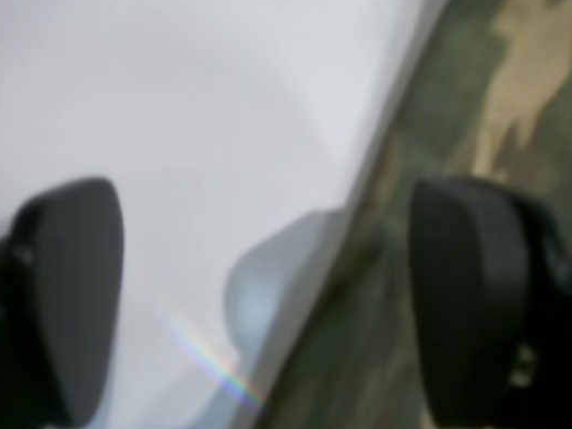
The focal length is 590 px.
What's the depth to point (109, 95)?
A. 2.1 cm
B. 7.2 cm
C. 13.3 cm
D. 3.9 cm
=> C. 13.3 cm
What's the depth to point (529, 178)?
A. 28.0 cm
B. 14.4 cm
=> B. 14.4 cm
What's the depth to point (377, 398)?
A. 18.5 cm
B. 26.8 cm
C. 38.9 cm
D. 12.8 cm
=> D. 12.8 cm
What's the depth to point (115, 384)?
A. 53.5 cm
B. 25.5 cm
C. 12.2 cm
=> C. 12.2 cm
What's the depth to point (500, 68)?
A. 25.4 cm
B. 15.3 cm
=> B. 15.3 cm
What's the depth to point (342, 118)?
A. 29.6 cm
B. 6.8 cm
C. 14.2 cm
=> C. 14.2 cm
